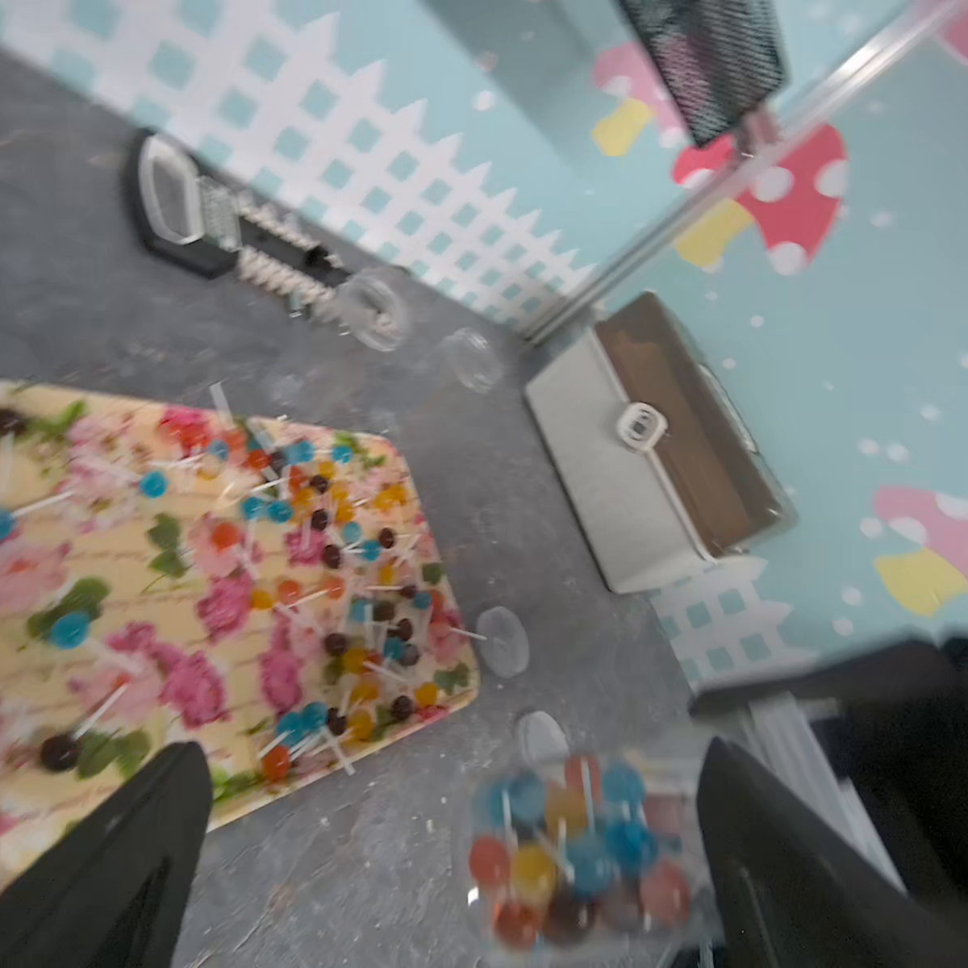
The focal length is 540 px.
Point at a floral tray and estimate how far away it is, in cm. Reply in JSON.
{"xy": [136, 573], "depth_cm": 27.2}
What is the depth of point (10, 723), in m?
0.210
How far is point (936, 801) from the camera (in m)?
0.182
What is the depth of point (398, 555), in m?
0.420
